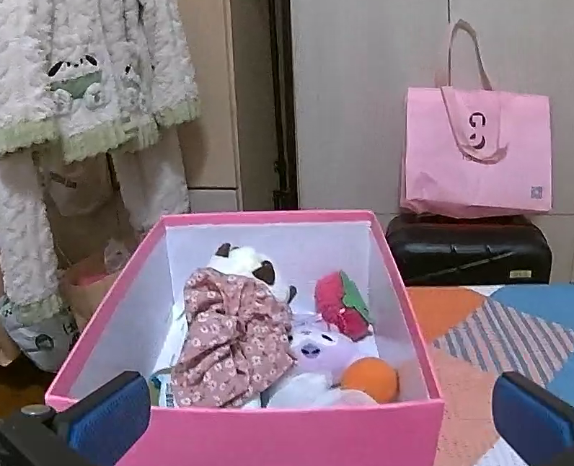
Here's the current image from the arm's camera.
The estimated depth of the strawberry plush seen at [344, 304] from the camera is 465 mm.
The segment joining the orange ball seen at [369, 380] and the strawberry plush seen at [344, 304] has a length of 122 mm.
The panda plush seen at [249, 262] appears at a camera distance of 427 mm.
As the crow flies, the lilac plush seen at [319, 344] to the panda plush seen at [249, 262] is 85 mm.
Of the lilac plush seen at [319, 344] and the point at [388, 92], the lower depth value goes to the lilac plush seen at [319, 344].
